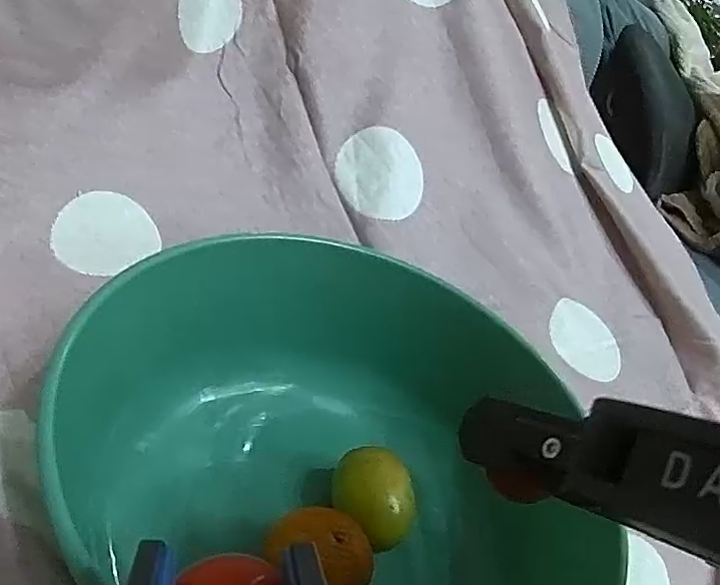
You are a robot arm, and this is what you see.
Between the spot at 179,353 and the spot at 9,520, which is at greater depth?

the spot at 179,353

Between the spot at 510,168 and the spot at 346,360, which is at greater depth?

the spot at 510,168

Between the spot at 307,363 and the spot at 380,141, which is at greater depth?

the spot at 380,141

